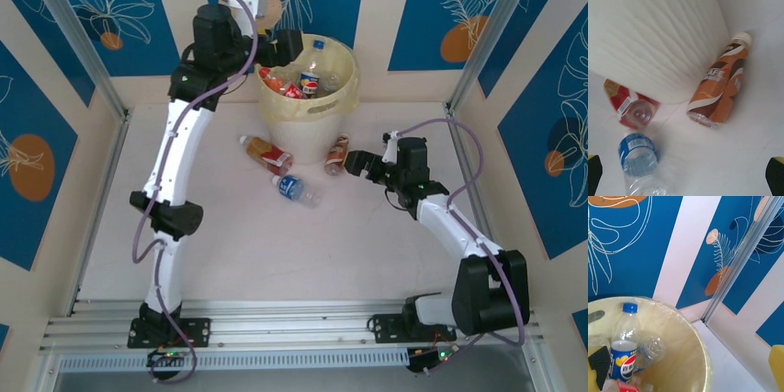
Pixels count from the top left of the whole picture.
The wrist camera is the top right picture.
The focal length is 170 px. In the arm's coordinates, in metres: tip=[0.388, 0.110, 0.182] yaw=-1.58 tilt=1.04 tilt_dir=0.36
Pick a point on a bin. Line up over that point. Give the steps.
Bin: pixel (652, 43)
Spot straight below the gripper: (749, 178)
Error right in the image ≈ -0.054 m
Error up in the image ≈ 0.137 m
Image right, in the arm's axes = (cos(yaw), sin(yaw)) = (cos(-1.58), sin(-1.58)) = (-0.009, -1.000)
Image up, in the arm's axes = (-sin(yaw), cos(yaw)) = (1.000, -0.009)
Move = error right × image right + error up × image up = -0.054 × (-0.009, -1.000) + 0.137 × (1.000, -0.009) = (0.137, 0.053) m
Goal = tip + move = (0.388, 0.110) + (0.137, 0.053) = (0.525, 0.163) m
Distance to move = √(0.137² + 0.053²) = 0.147 m
Lined up already (within 0.02 m)? 0.147 ≥ 0.02, so no
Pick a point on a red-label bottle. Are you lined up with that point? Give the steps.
Red-label bottle: pixel (630, 106)
Spot straight below the gripper: (749, 178)
Error right in the image ≈ -0.178 m
Error up in the image ≈ 0.123 m
Image right, in the arm's axes = (cos(yaw), sin(yaw)) = (cos(-1.58), sin(-1.58)) = (-0.009, -1.000)
Image up, in the arm's axes = (-sin(yaw), cos(yaw)) = (1.000, -0.009)
Move = error right × image right + error up × image up = -0.178 × (-0.009, -1.000) + 0.123 × (1.000, -0.009) = (0.125, 0.177) m
Goal = tip + move = (0.388, 0.110) + (0.125, 0.177) = (0.513, 0.287) m
Distance to move = √(0.125² + 0.177²) = 0.217 m
Lined up (within 0.02 m)? 0.217 ≥ 0.02, so no
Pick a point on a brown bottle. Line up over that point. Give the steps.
Brown bottle: pixel (721, 86)
Spot straight below the gripper: (749, 178)
Error right in the image ≈ -0.008 m
Error up in the image ≈ 0.115 m
Image right, in the arm's axes = (cos(yaw), sin(yaw)) = (cos(-1.58), sin(-1.58)) = (-0.009, -1.000)
Image up, in the arm's axes = (-sin(yaw), cos(yaw)) = (1.000, -0.009)
Move = error right × image right + error up × image up = -0.008 × (-0.009, -1.000) + 0.115 × (1.000, -0.009) = (0.115, 0.007) m
Goal = tip + move = (0.388, 0.110) + (0.115, 0.007) = (0.503, 0.117) m
Distance to move = √(0.115² + 0.007²) = 0.115 m
Lined up already (within 0.02 m)? 0.115 ≥ 0.02, so no
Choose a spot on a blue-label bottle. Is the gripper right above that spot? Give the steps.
Blue-label bottle: pixel (641, 166)
Spot straight below the gripper: (749, 178)
Error right in the image ≈ -0.152 m
Error up in the image ≈ 0.019 m
Image right, in the arm's axes = (cos(yaw), sin(yaw)) = (cos(-1.58), sin(-1.58)) = (-0.009, -1.000)
Image up, in the arm's axes = (-sin(yaw), cos(yaw)) = (1.000, -0.009)
Move = error right × image right + error up × image up = -0.152 × (-0.009, -1.000) + 0.019 × (1.000, -0.009) = (0.020, 0.152) m
Goal = tip + move = (0.388, 0.110) + (0.020, 0.152) = (0.408, 0.262) m
Distance to move = √(0.020² + 0.152²) = 0.153 m
Lined up (within 0.02 m)? 0.153 ≥ 0.02, so no
